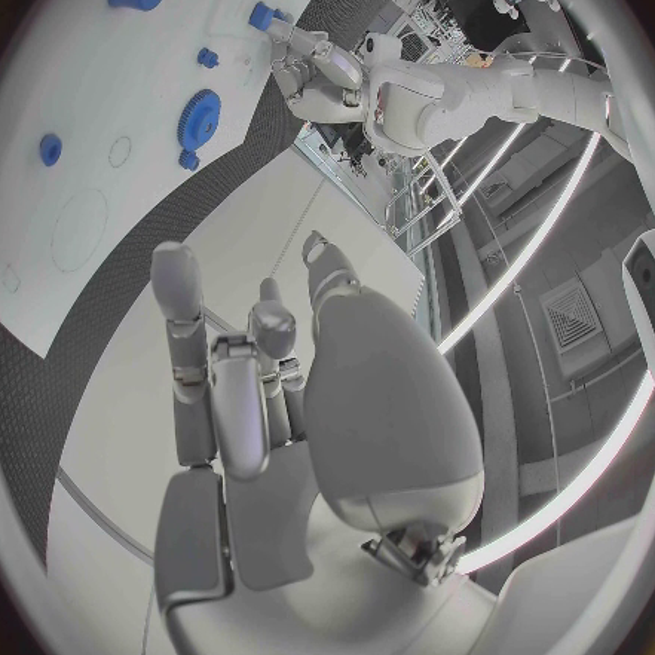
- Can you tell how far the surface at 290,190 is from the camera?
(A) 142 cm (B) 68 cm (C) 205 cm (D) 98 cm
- (D) 98 cm
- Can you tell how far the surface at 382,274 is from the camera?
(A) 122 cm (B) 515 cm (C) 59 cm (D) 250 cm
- (A) 122 cm
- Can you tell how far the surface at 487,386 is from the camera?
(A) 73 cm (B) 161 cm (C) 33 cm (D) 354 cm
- (B) 161 cm
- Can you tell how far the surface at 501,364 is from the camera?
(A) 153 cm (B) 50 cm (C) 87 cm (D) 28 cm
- (A) 153 cm
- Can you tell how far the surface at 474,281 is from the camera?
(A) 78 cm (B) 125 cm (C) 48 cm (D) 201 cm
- (D) 201 cm
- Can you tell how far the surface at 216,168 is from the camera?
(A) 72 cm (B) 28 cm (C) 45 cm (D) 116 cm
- (B) 28 cm
